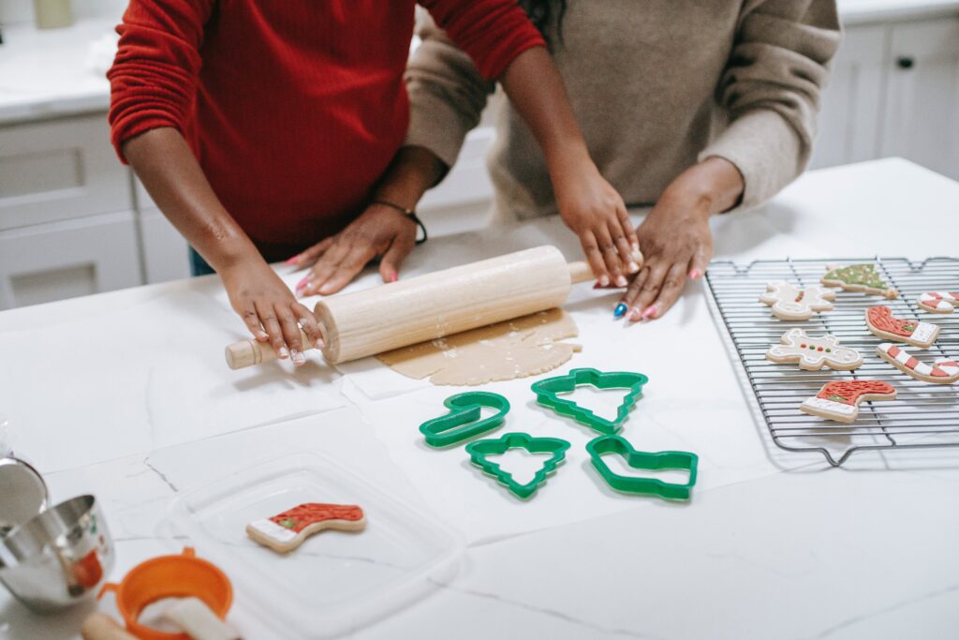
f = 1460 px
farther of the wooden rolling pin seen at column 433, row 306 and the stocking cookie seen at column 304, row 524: the wooden rolling pin
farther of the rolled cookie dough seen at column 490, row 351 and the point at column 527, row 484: the rolled cookie dough seen at column 490, row 351
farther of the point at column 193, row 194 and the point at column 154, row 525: the point at column 193, row 194
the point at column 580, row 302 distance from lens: 1.48 metres
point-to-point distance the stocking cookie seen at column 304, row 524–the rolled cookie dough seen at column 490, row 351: 0.32 metres
